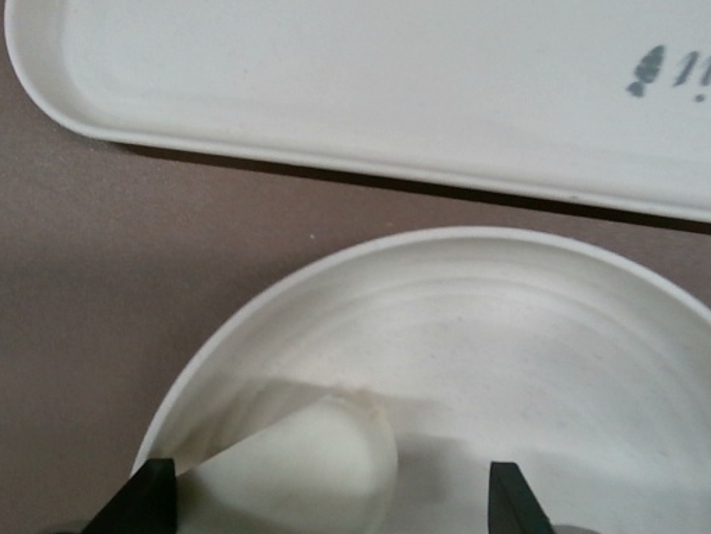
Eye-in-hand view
camera to the point @ (294, 509) distance pls
Round it. Tell me briefly. Approximately 14 cm.
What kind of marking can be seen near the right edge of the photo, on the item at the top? There are dark grey printed marks, including a leaf-like shape and some slanted strokes.
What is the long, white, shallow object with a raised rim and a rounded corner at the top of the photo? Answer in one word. Tray
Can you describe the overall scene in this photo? A round, pale dish and a long, white tray with rounded corners sit on a brownish surface. A smooth, pale object with a rounded end rests in the round dish, and two dark gripper tips show at the bottom edge.
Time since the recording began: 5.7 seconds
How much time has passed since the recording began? 5.7 seconds
